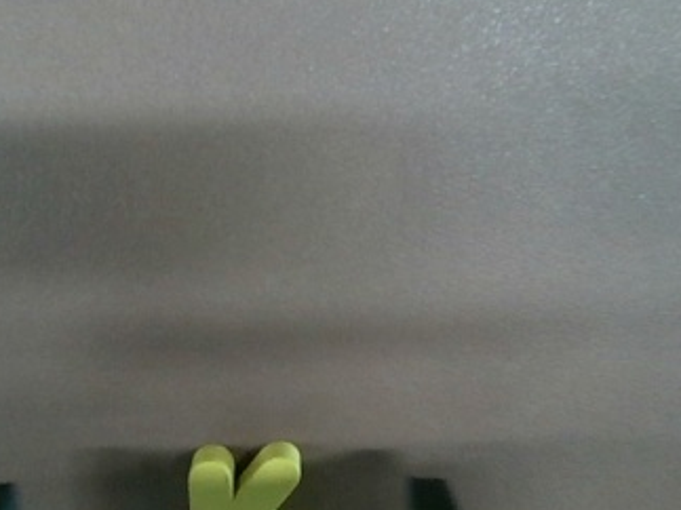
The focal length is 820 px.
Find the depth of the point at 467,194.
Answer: About 6.3 inches.
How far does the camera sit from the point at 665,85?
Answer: About 6.3 inches.
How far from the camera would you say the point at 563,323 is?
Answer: About 6.6 inches.
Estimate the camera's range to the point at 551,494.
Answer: About 6.9 inches.
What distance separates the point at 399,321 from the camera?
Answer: About 6.5 inches.
